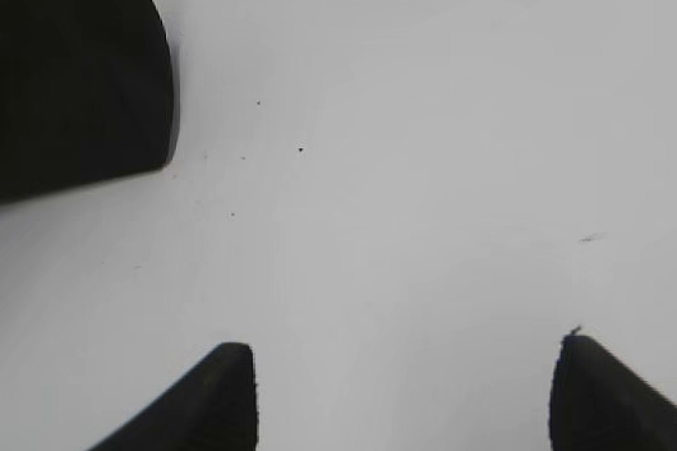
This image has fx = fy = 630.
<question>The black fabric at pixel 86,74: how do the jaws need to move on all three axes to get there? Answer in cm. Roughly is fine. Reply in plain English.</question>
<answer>Roughly 20 cm left, 1 cm up and 32 cm forward.</answer>
